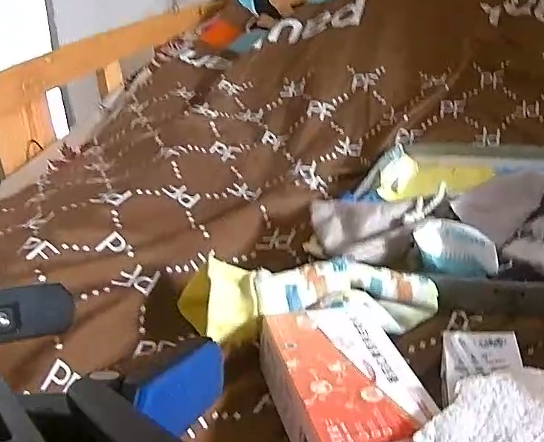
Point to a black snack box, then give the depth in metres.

I can't see the black snack box here.

